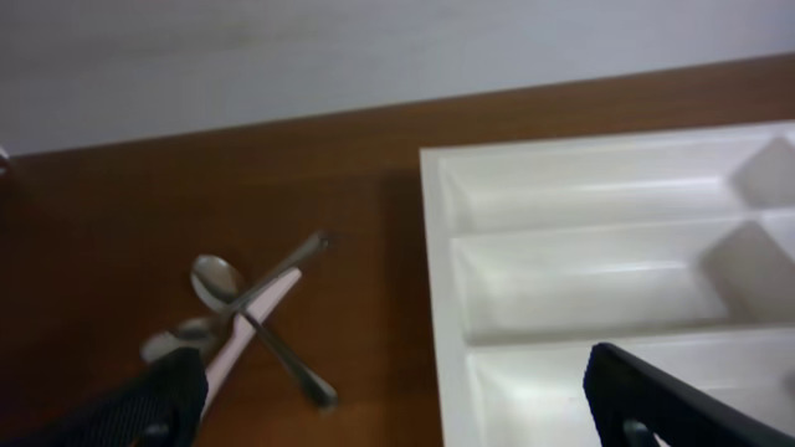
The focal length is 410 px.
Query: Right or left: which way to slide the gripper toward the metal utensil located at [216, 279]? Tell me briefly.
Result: Left.
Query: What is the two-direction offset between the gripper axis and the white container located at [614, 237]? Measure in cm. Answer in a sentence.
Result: Move 17.5 centimeters right and 8.1 centimeters down.
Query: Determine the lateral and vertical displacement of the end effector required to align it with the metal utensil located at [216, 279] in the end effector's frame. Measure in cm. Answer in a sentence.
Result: Move the gripper 16.6 centimeters left and 13.5 centimeters down.
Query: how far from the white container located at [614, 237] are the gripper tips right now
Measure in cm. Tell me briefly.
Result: My estimate: 29.1 centimeters.
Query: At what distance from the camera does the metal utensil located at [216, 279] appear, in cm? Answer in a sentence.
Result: Its depth is about 36.8 centimeters.
